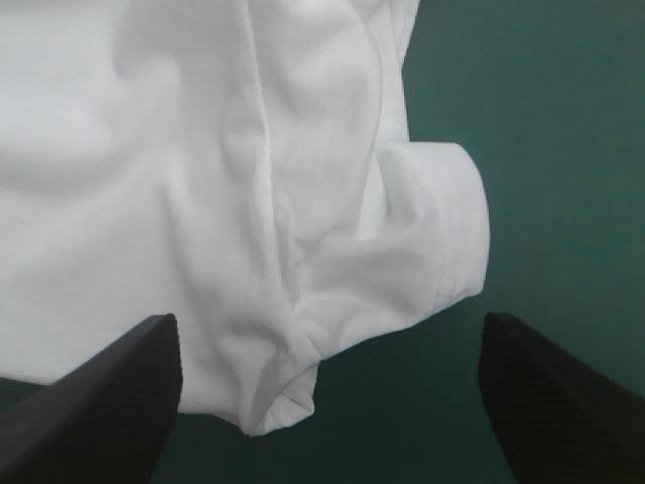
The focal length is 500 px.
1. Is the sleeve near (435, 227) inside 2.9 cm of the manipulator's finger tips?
Nope.
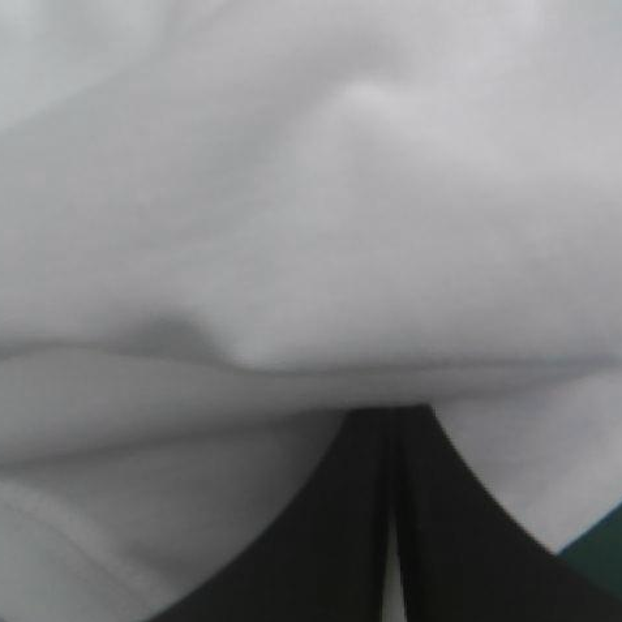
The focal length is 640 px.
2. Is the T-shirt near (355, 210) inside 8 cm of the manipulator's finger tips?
Yep.
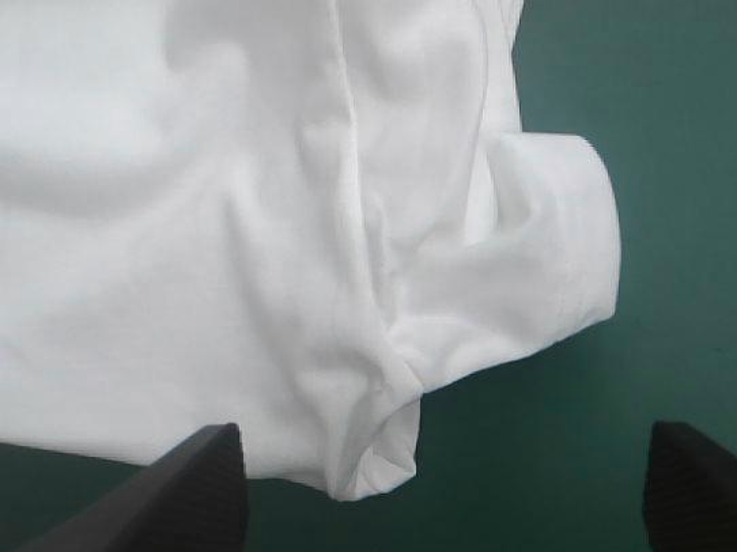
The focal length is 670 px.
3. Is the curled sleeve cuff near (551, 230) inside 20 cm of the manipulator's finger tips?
Yep.
